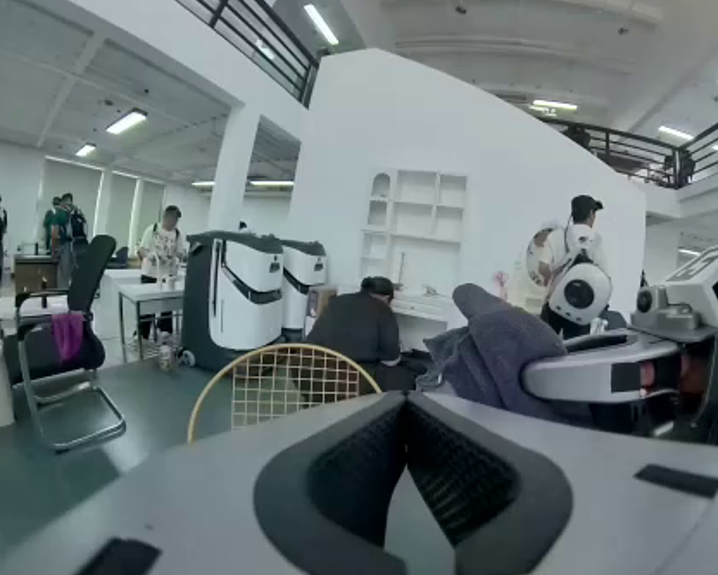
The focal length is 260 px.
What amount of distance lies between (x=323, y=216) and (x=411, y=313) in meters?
1.506

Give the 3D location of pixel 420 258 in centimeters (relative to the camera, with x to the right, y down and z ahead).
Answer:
(58.8, -28.1, 245.4)

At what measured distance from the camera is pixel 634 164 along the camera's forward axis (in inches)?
99.57

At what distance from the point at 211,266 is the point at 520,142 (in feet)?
9.565

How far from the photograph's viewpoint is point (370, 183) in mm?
2463

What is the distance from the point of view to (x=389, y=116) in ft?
8.106

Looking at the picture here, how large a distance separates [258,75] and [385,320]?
2693 millimetres

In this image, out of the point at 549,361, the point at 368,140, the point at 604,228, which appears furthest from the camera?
the point at 368,140

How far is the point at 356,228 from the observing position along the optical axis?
2664 mm

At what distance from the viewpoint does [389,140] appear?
2.483 m

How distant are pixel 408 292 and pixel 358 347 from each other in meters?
0.903

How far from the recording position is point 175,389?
1.614 meters

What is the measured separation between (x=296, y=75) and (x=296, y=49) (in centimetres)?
48.6

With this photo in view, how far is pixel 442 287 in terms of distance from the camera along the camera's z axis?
239.0cm

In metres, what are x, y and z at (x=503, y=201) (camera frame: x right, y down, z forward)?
(1.330, -0.800, 2.109)

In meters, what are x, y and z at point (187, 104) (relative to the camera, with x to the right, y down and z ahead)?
(-2.206, -2.163, 2.560)

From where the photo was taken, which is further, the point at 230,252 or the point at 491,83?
the point at 491,83

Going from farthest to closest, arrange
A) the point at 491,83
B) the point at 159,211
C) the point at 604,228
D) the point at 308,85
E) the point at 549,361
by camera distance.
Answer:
1. the point at 159,211
2. the point at 491,83
3. the point at 308,85
4. the point at 604,228
5. the point at 549,361

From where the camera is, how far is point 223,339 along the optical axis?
184.3 cm

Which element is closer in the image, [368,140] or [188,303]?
[188,303]

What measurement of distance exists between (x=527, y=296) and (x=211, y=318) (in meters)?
2.637

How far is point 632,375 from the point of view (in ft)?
0.346

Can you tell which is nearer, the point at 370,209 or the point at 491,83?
the point at 370,209
